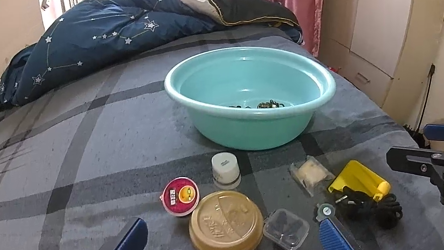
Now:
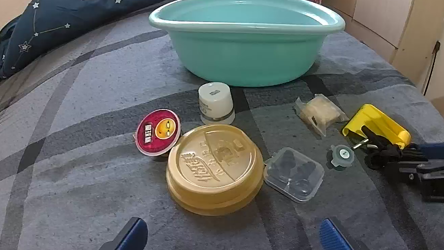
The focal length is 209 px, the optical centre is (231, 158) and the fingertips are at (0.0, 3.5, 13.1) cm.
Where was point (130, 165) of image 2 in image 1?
[158, 220]
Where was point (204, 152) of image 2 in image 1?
[218, 214]
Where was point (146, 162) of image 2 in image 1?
[172, 218]
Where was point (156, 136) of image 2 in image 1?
[179, 200]
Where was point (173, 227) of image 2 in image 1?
out of view
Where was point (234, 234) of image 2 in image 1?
out of view
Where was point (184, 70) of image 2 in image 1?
[195, 130]
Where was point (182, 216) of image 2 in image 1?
out of view
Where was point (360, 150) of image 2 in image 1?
[342, 205]
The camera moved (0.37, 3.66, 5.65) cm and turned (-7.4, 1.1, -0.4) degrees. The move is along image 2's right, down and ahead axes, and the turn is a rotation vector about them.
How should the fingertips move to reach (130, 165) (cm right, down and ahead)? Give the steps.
Same point in image 1: (158, 220)
Lens distortion: too large to triangulate
Depth by eye ≈ 18.2 cm
Right of the camera ≈ -9.6 cm
Down from the camera ≈ 0.6 cm
From the fingertips = (right, down, depth) − fingertips = (-9.6, 0.6, 18.2) − (0.0, 3.5, 13.1) = (-9.6, -2.9, 5.1) cm
Would closing now pinch that exact spot? no
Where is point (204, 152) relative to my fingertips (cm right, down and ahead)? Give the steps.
Same point in image 1: (218, 214)
Lens distortion: small
Without the rotation = (218, 214) rotated by (7.4, -1.1, 0.4) degrees = (214, 186)
Disparity in y = 186 − 152 = 34 px
Pixels from centre = 186 − 158 = 28 px
Depth = (focal length × move down − pixels from centre × move ahead) / disparity = (209 × 3.66 − 28 × 5.65) / 34 = (764.94 − 158.2) / 34 = 606.74 / 34 = 17.8 cm
Right of the camera = (x − centre x) × depth / focal length = (204 − 231) × 17.8 / 209 = -2.3 cm
Down from the camera = (y − centre y) × depth / focal length = (152 − 158) × 17.8 / 209 = -0.5 cm
From the fingertips = (right, down, depth) − fingertips = (-2.3, -0.5, 17.8) − (0.0, 3.5, 13.1) = (-2.3, -4.0, 4.7) cm
Would closing now pinch that exact spot? no
